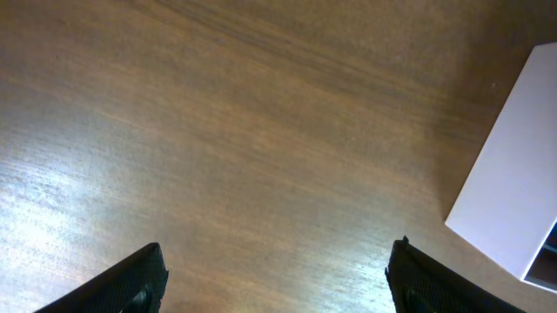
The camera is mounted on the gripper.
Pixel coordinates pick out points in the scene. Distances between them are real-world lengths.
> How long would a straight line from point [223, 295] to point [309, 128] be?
20.5 cm
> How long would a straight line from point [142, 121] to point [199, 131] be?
5.4 cm
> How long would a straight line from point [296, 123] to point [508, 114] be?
20.1 cm
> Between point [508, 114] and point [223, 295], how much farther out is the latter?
4.6 cm
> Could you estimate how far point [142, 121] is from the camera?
26.3 cm
